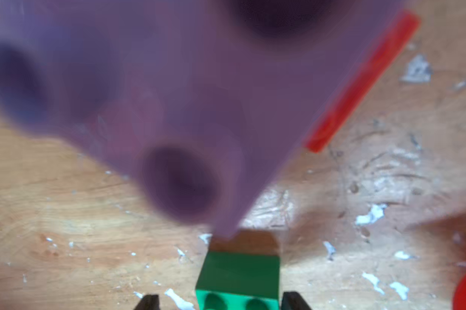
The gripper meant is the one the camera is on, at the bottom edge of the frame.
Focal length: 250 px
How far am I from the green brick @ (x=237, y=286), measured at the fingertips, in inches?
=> around 0.3 in
